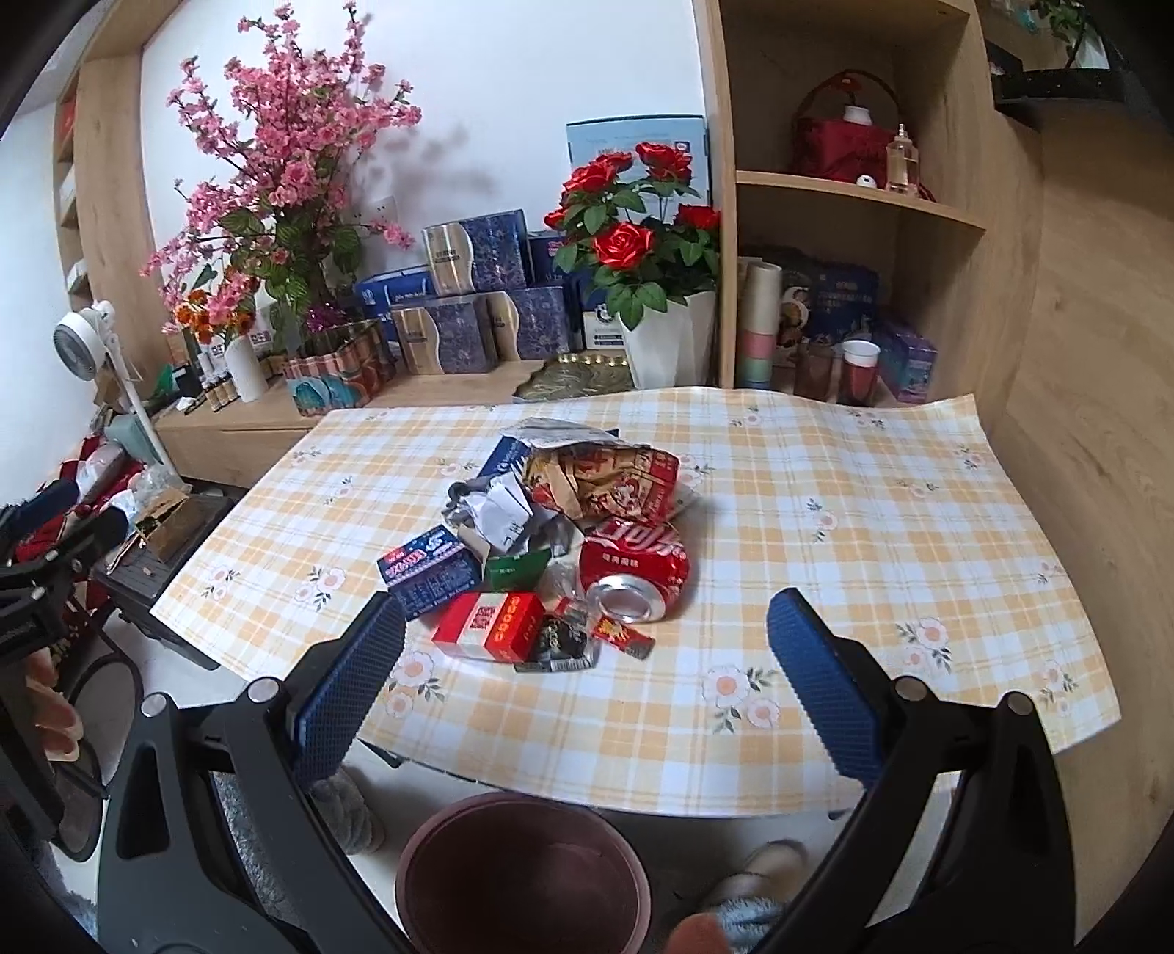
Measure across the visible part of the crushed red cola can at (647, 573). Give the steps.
Real span ≈ 9.7 cm
Opposite edges: (579, 565), (687, 579)
Apparent span = √((687 - 579)² + (579 - 565)²) = 109 px
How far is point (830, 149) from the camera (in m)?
0.554
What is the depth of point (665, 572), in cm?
39.3
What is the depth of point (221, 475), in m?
1.144
